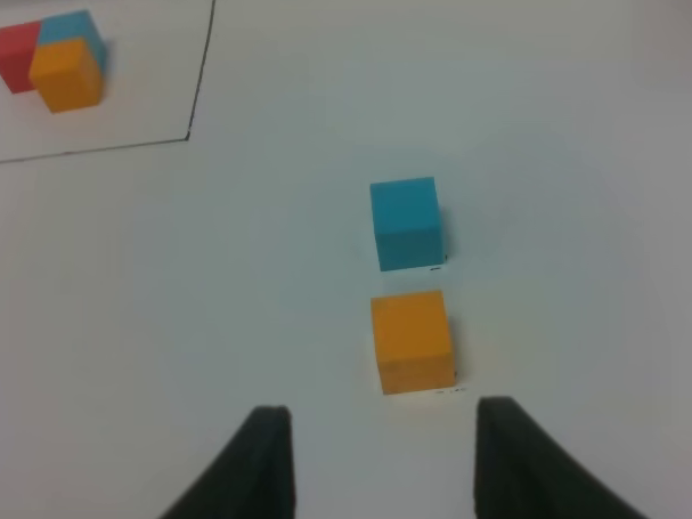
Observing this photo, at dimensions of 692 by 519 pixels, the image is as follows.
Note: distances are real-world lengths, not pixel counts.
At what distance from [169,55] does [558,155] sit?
34.9cm

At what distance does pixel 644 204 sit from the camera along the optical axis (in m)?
0.45

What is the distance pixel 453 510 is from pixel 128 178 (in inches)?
13.31

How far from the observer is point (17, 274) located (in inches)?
18.98

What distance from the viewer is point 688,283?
0.41m

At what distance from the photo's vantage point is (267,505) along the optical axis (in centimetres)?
9.4

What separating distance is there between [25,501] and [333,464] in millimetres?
168

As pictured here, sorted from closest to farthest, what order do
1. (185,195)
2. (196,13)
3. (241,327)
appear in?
1. (241,327)
2. (185,195)
3. (196,13)

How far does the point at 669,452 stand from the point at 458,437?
10.6 cm

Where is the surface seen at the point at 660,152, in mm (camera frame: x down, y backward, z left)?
(-74, -479, -216)

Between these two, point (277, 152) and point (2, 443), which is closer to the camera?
point (2, 443)

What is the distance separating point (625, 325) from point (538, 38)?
278 mm

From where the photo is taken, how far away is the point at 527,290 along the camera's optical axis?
424 millimetres

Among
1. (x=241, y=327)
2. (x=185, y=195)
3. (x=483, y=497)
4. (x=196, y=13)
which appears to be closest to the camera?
(x=483, y=497)

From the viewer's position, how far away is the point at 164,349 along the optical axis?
1.410 feet

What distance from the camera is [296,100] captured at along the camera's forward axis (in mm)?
561

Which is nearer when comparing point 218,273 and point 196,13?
point 218,273

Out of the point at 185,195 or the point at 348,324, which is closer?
the point at 348,324

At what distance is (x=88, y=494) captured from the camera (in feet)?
1.24

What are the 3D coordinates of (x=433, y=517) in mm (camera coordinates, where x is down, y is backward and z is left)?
(129, -349, -44)

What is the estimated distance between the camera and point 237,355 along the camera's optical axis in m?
0.42

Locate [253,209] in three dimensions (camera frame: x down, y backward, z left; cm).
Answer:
(-3.6, -49.3, 6.5)

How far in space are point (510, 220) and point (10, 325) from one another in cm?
33.2
